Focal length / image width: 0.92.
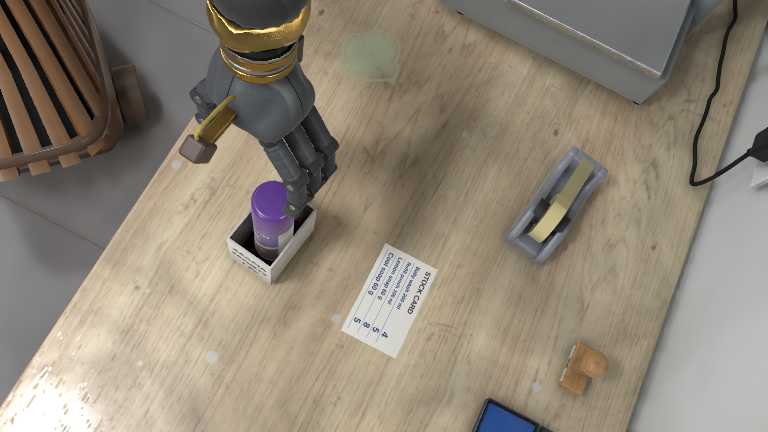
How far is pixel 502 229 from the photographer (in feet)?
3.112

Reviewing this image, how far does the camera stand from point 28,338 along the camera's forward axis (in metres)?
1.610

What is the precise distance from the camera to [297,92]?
572mm

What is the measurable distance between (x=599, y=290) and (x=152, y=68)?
1.363 meters

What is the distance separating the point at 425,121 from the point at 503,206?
159mm

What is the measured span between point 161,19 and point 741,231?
155.7 cm

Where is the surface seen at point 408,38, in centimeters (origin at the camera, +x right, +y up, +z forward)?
(3.5, 25.4, 101.7)

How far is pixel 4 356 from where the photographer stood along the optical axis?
159.2 centimetres

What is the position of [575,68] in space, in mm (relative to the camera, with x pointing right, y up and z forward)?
(274, 211, 1015)

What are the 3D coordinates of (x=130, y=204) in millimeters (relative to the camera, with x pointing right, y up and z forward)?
(-620, 28, 1737)

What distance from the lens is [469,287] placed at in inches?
36.12

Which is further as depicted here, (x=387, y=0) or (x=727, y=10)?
(x=727, y=10)

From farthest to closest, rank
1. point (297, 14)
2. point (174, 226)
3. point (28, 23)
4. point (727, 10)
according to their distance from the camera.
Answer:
point (28, 23)
point (727, 10)
point (174, 226)
point (297, 14)

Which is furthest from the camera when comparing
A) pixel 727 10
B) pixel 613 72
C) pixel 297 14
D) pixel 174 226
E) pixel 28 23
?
pixel 28 23

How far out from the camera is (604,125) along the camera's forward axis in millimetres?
1020

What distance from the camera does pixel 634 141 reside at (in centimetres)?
101.9

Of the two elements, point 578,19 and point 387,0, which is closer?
point 578,19

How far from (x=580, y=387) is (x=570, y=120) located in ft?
1.229

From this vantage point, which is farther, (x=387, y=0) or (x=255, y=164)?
(x=387, y=0)

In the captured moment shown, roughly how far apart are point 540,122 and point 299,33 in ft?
1.823

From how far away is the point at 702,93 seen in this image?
41.76 inches

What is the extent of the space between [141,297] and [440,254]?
37.6 centimetres

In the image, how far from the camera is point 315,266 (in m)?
0.897
